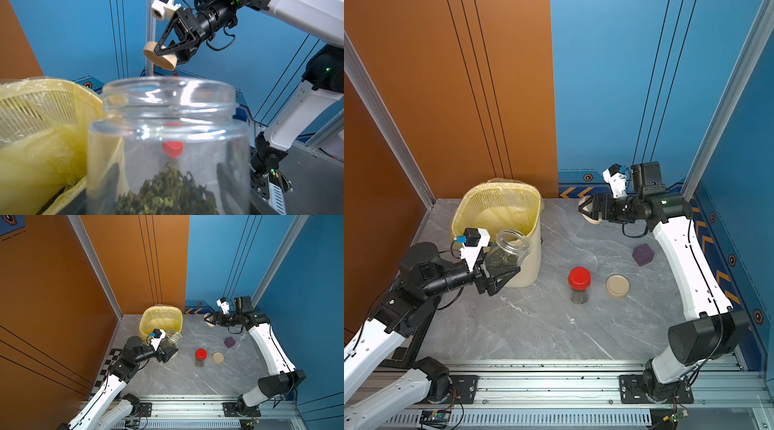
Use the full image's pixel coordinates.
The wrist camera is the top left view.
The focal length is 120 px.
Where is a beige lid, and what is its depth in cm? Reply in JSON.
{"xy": [168, 61], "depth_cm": 27.3}
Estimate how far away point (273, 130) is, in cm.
36.6
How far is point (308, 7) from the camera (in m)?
0.22
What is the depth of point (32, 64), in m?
0.40
